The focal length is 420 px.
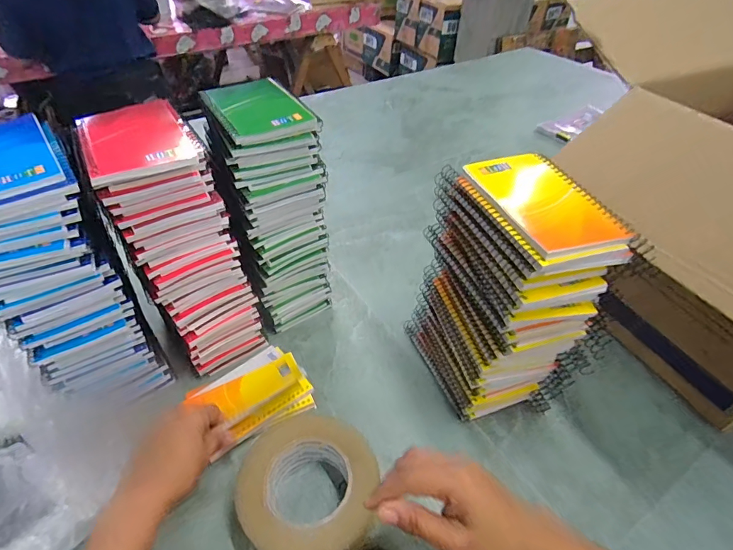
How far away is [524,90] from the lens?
1.150m

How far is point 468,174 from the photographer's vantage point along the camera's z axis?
1.237 ft

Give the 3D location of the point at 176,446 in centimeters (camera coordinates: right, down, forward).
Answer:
(-15.6, 14.0, 34.3)

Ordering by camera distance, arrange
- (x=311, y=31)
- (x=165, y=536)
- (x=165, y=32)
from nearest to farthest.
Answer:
(x=165, y=536), (x=165, y=32), (x=311, y=31)

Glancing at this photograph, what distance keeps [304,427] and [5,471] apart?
0.254 metres

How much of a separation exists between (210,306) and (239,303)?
0.114ft

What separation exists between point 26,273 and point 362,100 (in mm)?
1066

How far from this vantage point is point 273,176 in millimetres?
425

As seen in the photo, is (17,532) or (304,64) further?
(304,64)

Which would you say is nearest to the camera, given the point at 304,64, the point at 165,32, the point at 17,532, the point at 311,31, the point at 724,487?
the point at 17,532

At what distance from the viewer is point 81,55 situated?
1372 millimetres

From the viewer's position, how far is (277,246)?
1.607ft

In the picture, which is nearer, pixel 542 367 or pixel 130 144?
pixel 130 144

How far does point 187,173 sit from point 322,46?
2.108 meters

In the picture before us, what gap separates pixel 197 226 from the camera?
40.7 cm

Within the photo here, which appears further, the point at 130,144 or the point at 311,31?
the point at 311,31

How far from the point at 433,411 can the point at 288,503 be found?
0.185 metres

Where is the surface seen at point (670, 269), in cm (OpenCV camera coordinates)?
(26.2, -0.5, 36.2)

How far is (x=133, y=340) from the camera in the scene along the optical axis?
1.482ft

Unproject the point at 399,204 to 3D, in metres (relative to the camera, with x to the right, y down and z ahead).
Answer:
(0.062, -0.133, 0.791)

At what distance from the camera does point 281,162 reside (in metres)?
0.422

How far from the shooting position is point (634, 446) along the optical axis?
1.532 ft

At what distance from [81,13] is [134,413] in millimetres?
1432
